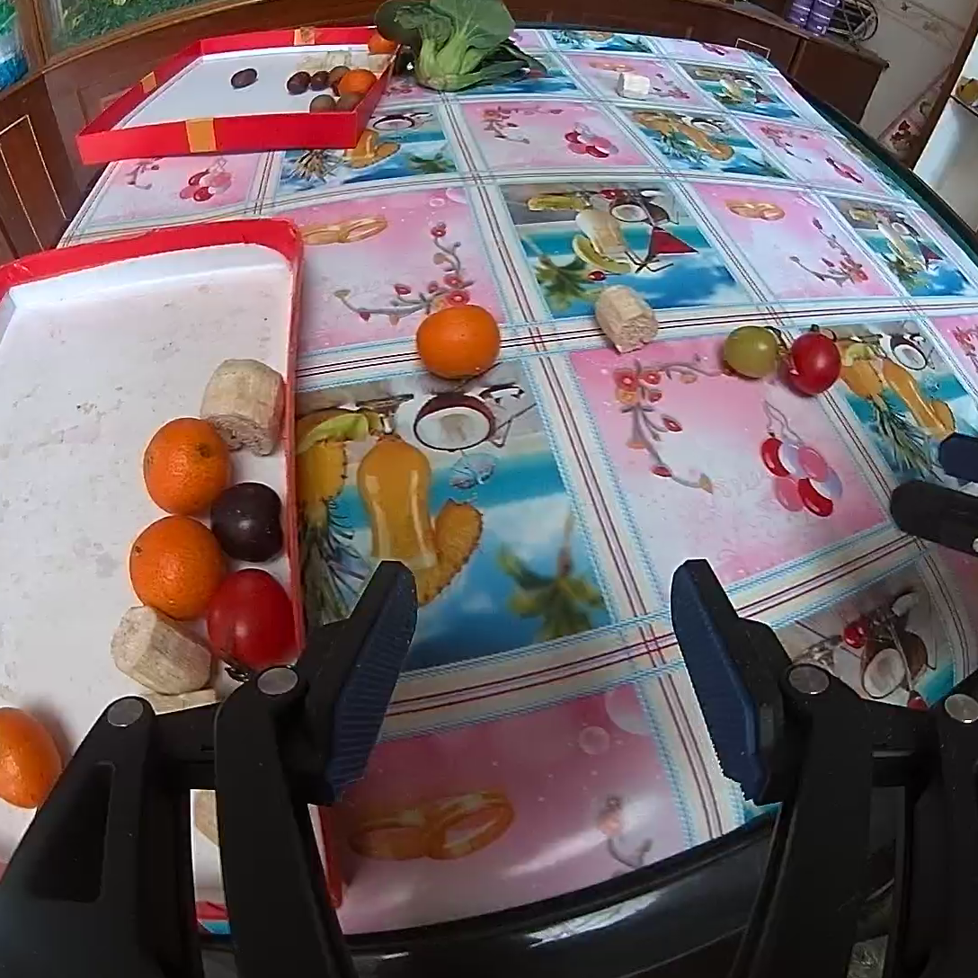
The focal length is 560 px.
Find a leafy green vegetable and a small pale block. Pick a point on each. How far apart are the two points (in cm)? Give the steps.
Leafy green vegetable: at (457, 34), depth ≈ 39.0 cm
Small pale block: at (622, 310), depth ≈ 24.9 cm
Offset across the image ≈ 30.8 cm
Depth offset = 39.0 − 24.9 = 14.1 cm
Straight-line distance = √(offset across the image² + depth offset²) = √(30.8² + 14.1²) = 33.9 cm
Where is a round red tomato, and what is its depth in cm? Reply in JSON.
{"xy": [247, 615], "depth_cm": 14.4}
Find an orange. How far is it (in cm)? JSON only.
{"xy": [177, 566], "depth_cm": 14.2}
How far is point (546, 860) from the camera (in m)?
0.134
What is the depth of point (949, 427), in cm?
26.8
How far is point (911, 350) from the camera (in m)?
0.307
